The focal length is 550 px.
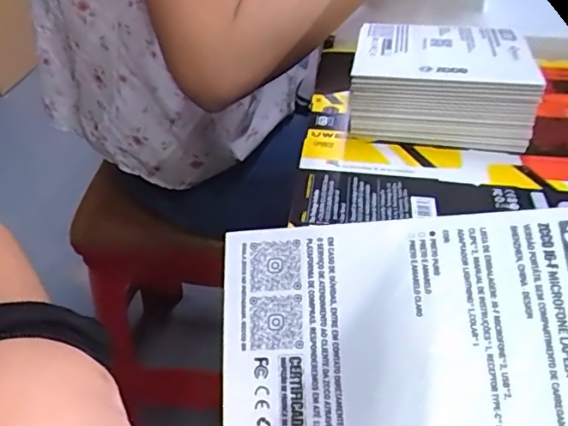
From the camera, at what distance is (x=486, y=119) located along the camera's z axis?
0.364 meters

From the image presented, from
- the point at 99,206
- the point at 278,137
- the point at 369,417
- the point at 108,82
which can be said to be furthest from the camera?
the point at 99,206

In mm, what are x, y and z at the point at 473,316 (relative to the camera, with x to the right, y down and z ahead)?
(55, 30, 161)

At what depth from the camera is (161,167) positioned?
642 millimetres

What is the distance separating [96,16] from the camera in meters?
0.566

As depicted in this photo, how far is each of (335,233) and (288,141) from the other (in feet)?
1.649

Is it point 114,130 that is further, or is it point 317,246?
point 114,130

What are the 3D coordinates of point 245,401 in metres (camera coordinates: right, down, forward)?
(-0.011, 0.056, 0.165)

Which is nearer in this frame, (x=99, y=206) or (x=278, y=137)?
(x=278, y=137)

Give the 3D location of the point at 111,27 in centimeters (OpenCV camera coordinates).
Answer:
(-17.7, -19.1, 56.6)

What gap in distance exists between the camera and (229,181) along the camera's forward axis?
2.127 ft

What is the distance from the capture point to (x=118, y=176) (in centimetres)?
76.2

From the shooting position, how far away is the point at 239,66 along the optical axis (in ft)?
1.550

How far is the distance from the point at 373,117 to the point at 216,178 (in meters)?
0.304

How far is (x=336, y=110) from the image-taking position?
423 millimetres

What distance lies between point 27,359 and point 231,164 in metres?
0.486

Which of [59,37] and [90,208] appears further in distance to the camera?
[90,208]

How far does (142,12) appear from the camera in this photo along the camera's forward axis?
551mm

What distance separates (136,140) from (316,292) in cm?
49.8

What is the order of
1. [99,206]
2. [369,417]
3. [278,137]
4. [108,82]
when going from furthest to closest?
[99,206]
[278,137]
[108,82]
[369,417]

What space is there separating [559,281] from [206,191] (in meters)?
0.523

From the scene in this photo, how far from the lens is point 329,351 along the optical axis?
0.166 meters

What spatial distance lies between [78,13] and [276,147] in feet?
0.849
